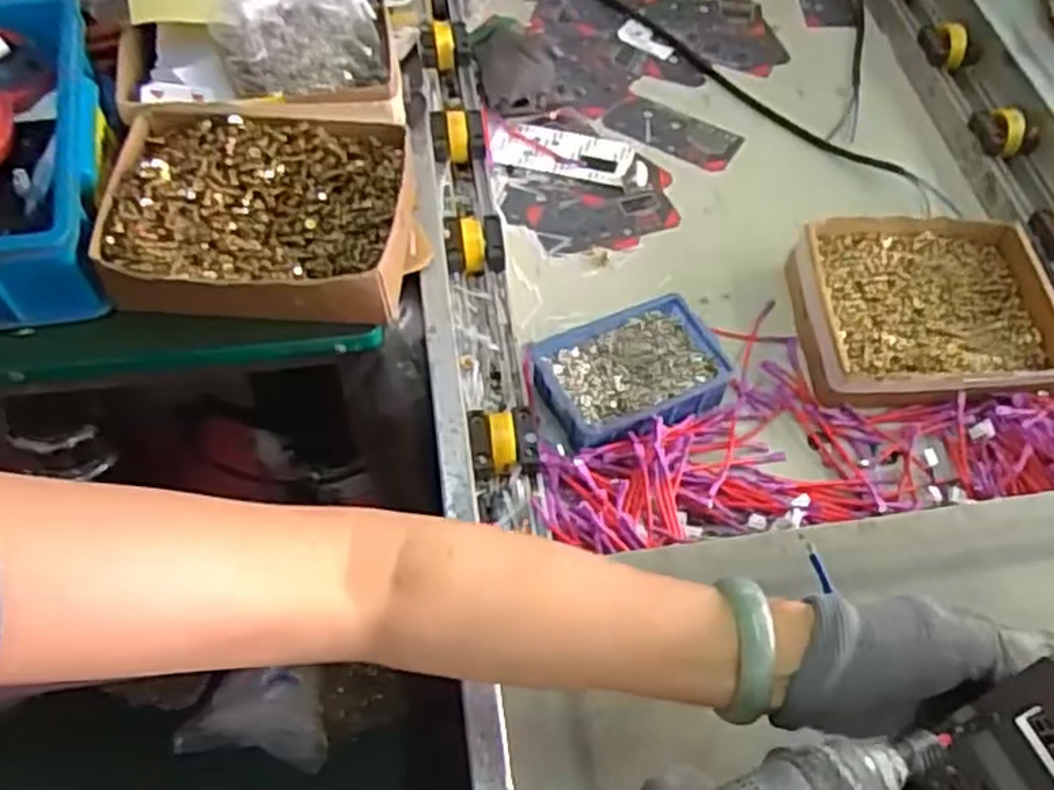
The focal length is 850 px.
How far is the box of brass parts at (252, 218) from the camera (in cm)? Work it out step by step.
Edge pixels: (92, 228), (430, 248)
Real span ≈ 26.3 cm
Span in pixels = sqrt((430 - 92)^2 + (248 - 228)^2) = 339 px
Distance from the camera = focal length * real span / span in pixels = 850 * 26.3 / 339 = 65.9 cm
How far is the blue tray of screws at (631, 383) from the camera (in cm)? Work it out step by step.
Edge pixels: (544, 404), (717, 342)
Real span ≈ 15.5 cm
Span in pixels = sqrt((717 - 544)^2 + (404 - 342)^2) = 184 px
Distance from the camera = focal length * real span / span in pixels = 850 * 15.5 / 184 = 71.6 cm
